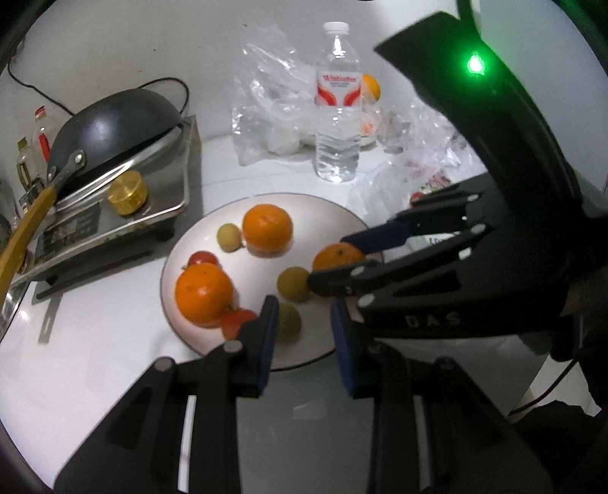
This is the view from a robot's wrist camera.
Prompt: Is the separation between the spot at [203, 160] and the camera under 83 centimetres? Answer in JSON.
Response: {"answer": true}

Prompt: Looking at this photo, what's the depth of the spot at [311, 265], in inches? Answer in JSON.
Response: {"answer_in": 7.9}

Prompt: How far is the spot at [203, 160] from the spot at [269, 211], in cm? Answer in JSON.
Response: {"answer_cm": 31.4}

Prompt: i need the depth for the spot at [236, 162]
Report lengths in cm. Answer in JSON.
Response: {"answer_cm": 38.9}

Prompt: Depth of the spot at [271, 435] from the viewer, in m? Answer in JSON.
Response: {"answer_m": 0.106}

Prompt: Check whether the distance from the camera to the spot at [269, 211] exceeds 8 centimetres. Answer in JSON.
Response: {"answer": true}

